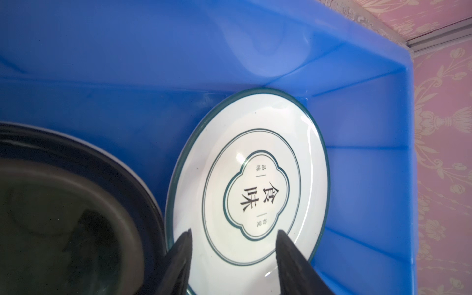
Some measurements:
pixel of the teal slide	Not in the image
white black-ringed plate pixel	[255, 179]
